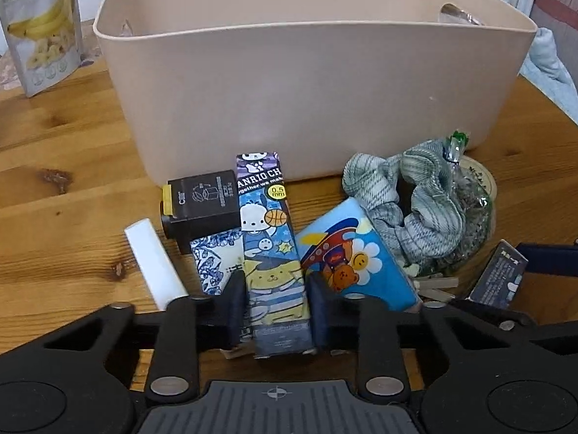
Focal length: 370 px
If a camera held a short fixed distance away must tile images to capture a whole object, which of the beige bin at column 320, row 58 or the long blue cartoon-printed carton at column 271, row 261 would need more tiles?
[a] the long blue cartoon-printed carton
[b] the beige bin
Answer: [b] the beige bin
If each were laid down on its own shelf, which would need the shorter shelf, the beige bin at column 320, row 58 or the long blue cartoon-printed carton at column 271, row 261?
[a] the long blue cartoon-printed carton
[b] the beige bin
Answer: [a] the long blue cartoon-printed carton
